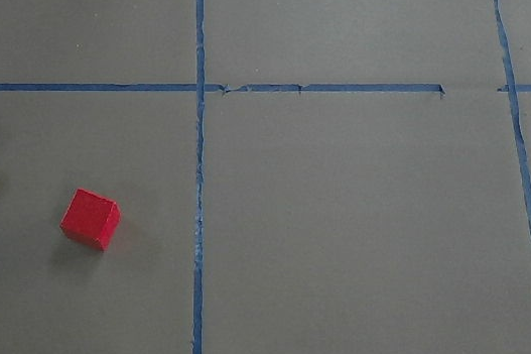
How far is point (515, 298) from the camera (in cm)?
80.3
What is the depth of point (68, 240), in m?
0.82
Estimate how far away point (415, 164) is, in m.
0.86
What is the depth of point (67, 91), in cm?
89.8
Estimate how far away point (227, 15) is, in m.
0.94
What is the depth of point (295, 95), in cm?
89.5
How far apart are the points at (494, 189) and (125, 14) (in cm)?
51.8
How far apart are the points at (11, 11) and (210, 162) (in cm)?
34.0
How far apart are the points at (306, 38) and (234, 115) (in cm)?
14.9
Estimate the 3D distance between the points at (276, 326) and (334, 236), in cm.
12.6
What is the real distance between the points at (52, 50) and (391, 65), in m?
0.44
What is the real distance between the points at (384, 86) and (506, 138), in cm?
16.3
